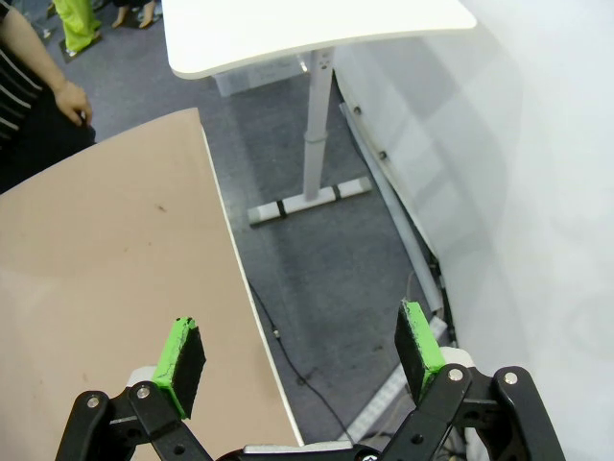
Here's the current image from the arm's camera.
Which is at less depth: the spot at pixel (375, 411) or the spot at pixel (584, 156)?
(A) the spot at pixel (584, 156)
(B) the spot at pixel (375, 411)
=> A
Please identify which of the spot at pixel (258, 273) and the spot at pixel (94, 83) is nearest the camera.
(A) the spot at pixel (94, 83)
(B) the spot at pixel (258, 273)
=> B
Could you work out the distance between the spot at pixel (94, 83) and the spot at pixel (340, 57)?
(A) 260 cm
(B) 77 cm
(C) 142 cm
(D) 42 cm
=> C
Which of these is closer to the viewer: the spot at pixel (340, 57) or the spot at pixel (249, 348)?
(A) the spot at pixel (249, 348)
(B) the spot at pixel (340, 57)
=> A
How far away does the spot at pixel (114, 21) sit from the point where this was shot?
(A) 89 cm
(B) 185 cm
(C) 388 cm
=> B
